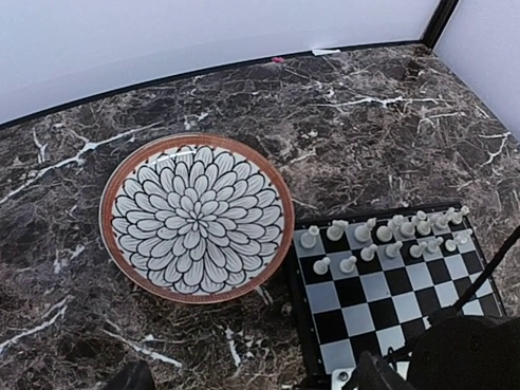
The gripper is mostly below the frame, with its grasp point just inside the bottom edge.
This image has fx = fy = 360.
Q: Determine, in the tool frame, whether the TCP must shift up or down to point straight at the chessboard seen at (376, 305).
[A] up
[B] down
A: [B] down
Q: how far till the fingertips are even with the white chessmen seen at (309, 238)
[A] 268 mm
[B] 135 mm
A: [A] 268 mm
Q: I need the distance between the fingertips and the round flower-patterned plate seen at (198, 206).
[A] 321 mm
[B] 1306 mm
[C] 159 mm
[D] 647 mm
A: [A] 321 mm
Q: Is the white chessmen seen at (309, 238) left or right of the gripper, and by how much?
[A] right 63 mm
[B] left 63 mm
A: [A] right 63 mm
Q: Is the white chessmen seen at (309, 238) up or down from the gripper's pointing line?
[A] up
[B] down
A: [B] down
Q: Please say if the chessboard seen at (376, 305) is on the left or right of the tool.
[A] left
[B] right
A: [B] right
